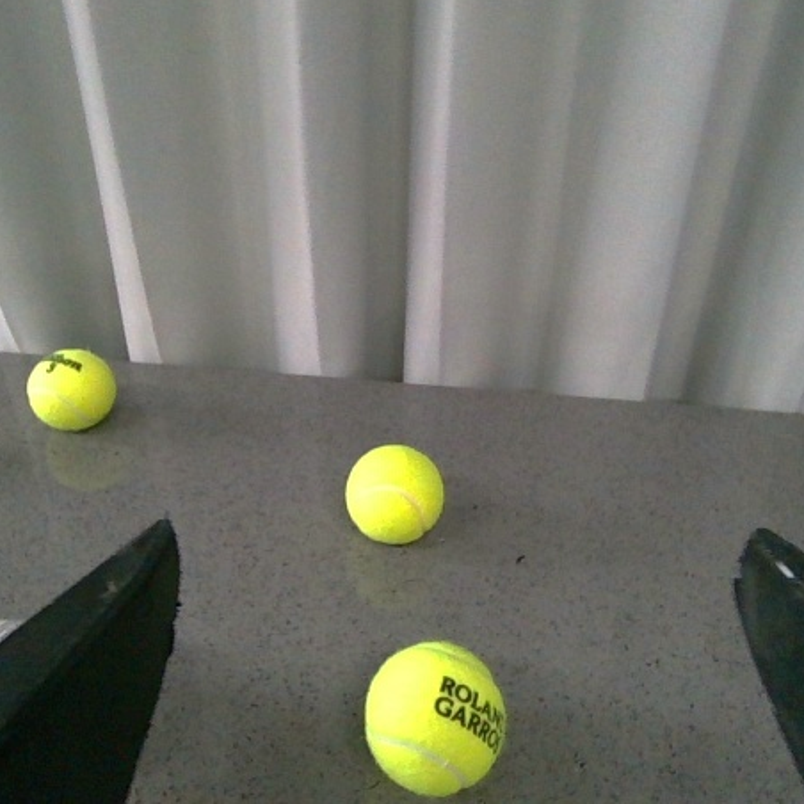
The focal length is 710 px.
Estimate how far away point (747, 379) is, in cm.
67.5
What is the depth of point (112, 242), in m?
0.65
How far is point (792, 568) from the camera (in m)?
0.09
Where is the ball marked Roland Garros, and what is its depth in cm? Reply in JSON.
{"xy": [436, 717], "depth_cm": 30.6}
